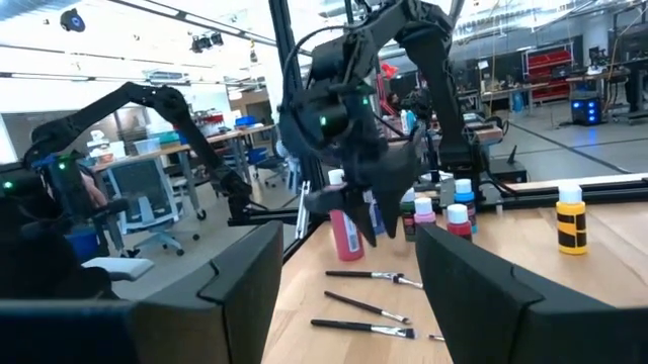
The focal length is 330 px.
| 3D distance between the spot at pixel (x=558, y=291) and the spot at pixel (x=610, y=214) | 0.69 meters |
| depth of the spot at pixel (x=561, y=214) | 0.47 meters |
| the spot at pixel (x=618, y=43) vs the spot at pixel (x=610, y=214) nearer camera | the spot at pixel (x=610, y=214) |
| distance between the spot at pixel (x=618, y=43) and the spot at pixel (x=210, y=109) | 5.99 meters |
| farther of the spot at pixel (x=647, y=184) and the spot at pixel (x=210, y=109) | the spot at pixel (x=210, y=109) |
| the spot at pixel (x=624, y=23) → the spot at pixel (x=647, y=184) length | 5.73 meters |
